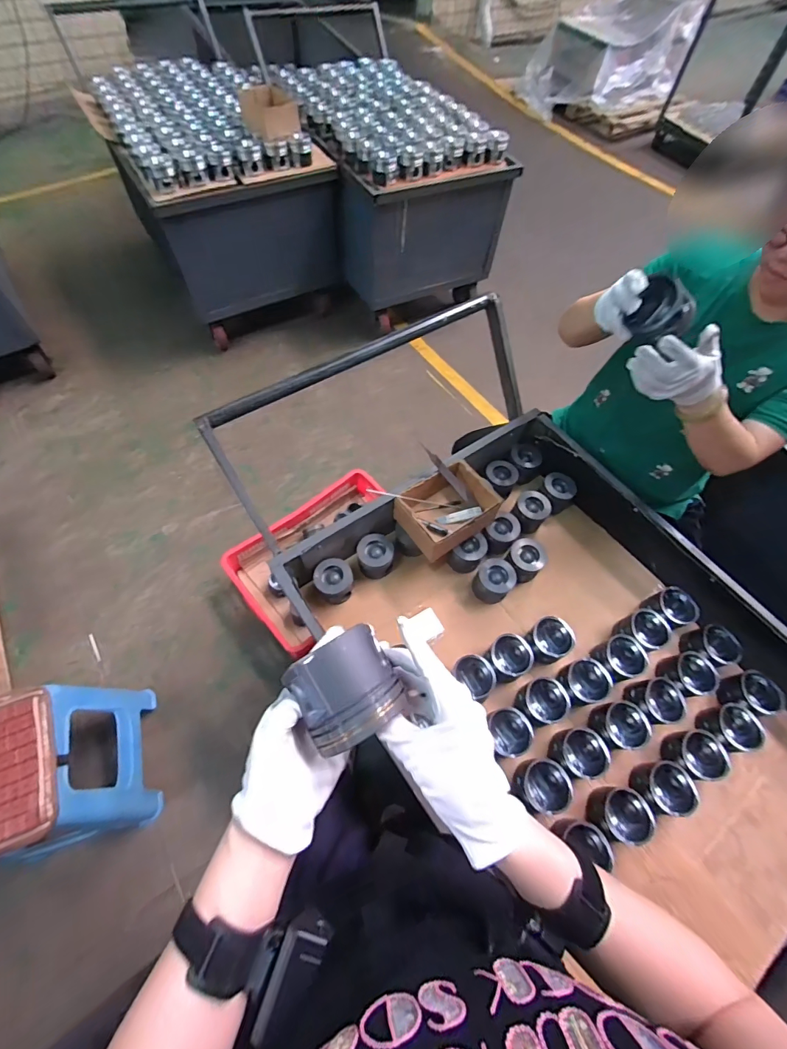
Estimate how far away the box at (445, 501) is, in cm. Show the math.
Edge pixels: (408, 537), (484, 479)
True span ≈ 22.1 cm
Apparent span = √((484 − 408)² + (537 − 479)²) = 96 px
Focal length ≈ 430 px
Depth = focal length × true span ÷ apparent span = 430 × 22.1 ÷ 96 = 99.0 cm
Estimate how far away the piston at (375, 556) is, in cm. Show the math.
Edge pixels: (375, 533), (375, 579)
True span ≈ 10.8 cm
Apparent span = 579 − 533 = 46 px
Depth = focal length × true span ÷ apparent span = 430 × 10.8 ÷ 46 = 101.0 cm
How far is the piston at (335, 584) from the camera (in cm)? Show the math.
Edge pixels: (333, 558), (333, 604)
True span ≈ 10.6 cm
Apparent span = 604 − 558 = 46 px
Depth = focal length × true span ÷ apparent span = 430 × 10.6 ÷ 46 = 99.1 cm
